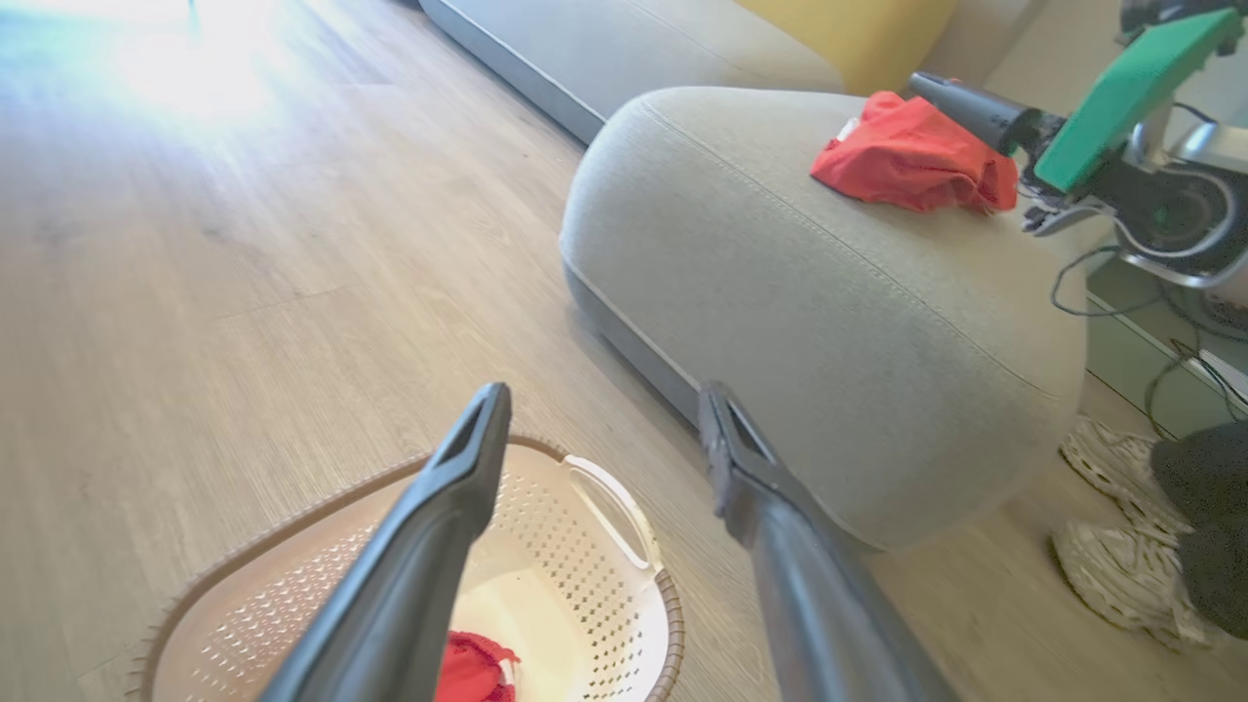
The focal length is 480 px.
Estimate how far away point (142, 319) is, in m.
0.513
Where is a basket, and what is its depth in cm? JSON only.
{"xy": [604, 507], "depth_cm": 38.2}
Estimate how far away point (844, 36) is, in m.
1.125
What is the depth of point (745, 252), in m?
0.473
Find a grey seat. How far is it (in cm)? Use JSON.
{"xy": [829, 322], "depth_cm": 43.8}
